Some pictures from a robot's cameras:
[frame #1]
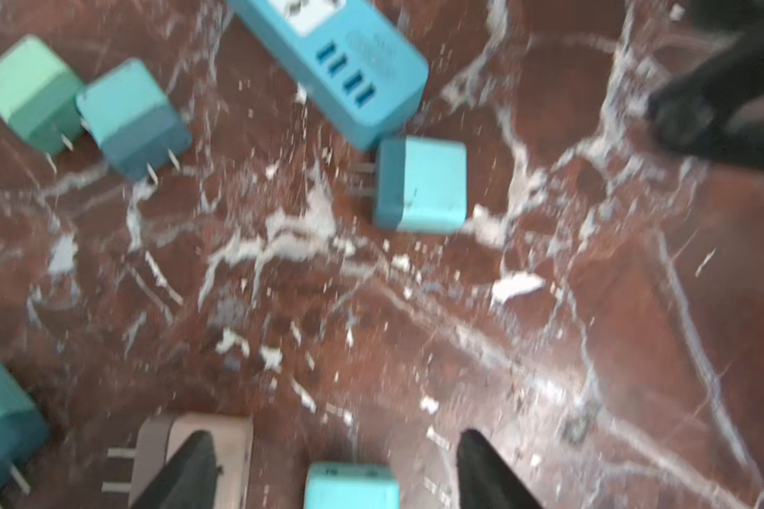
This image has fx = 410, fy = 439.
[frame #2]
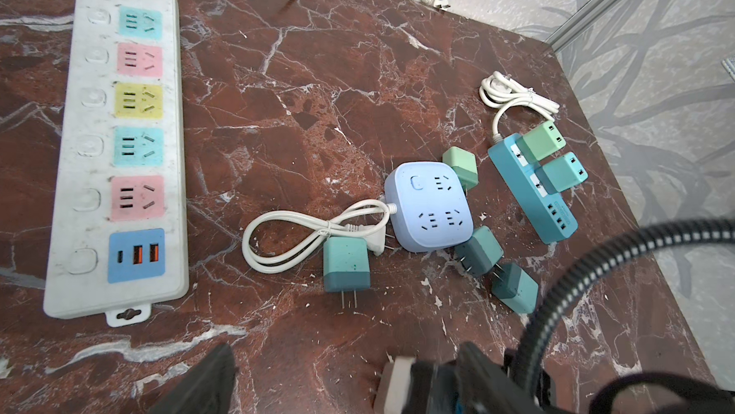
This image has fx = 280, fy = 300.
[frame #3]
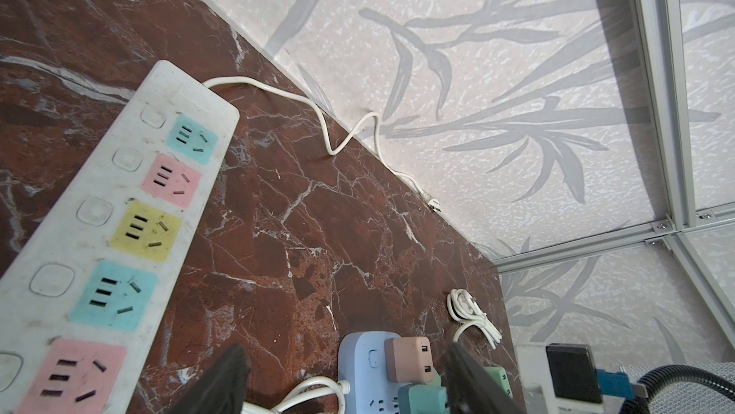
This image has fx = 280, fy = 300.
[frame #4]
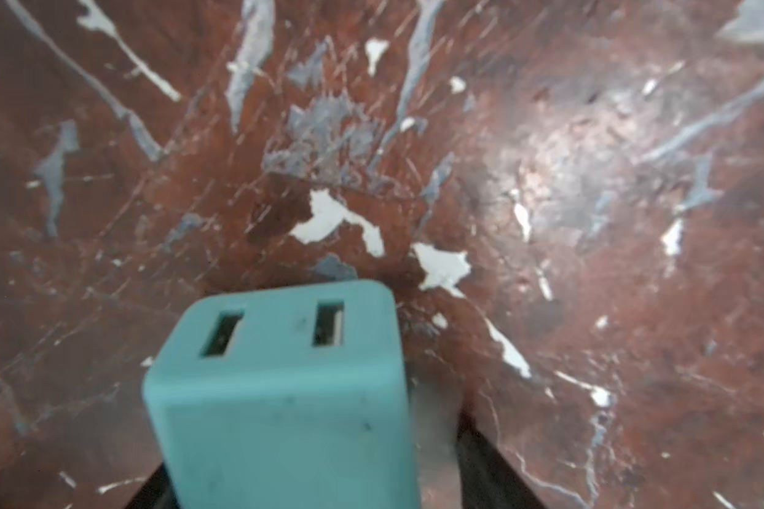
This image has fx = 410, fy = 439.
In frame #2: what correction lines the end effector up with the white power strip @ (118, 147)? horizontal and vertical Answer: left by 17.9 centimeters, then up by 2.4 centimeters
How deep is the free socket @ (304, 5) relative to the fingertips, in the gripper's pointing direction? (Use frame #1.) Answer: 19.1 centimeters
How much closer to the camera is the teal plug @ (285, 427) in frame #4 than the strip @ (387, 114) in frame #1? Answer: 15.2 centimeters
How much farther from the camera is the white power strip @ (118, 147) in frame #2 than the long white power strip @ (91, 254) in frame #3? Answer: 5.2 centimeters
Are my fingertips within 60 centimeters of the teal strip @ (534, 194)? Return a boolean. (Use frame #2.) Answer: true
